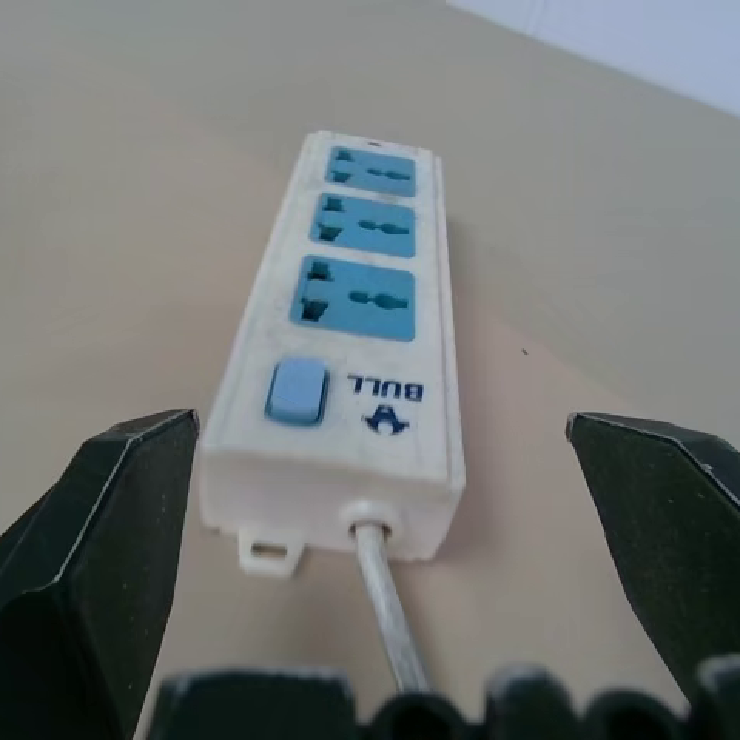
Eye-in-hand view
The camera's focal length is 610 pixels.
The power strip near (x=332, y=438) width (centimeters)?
It's about 5.9 cm across.
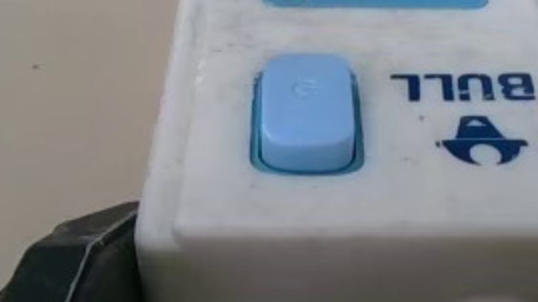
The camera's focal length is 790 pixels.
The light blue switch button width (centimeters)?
It's about 1.1 cm across.
